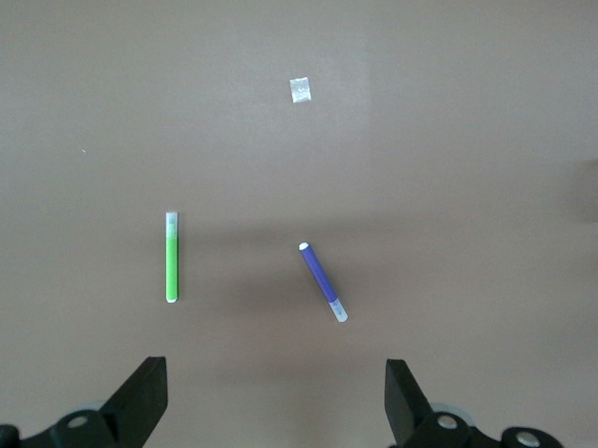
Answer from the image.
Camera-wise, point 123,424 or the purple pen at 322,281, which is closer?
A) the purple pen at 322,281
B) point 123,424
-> B) point 123,424
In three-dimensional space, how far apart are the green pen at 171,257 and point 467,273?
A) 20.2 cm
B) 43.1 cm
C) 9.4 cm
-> B) 43.1 cm
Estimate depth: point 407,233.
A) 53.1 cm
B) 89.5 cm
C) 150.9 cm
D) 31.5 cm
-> A) 53.1 cm
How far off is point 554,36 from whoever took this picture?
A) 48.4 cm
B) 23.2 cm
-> A) 48.4 cm
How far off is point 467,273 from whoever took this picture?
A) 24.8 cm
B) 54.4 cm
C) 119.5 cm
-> B) 54.4 cm
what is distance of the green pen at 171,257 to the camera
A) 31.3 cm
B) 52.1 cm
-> B) 52.1 cm
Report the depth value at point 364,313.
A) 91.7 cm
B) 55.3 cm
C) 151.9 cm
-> B) 55.3 cm
